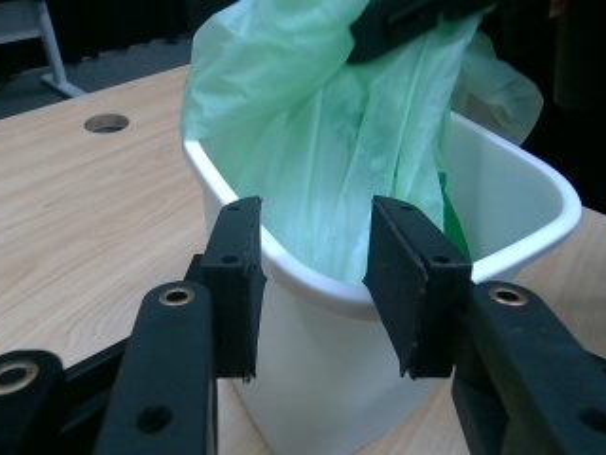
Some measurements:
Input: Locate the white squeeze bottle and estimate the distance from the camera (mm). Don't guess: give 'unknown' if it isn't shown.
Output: unknown
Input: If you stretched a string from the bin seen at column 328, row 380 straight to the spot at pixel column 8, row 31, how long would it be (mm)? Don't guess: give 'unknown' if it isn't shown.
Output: 2153
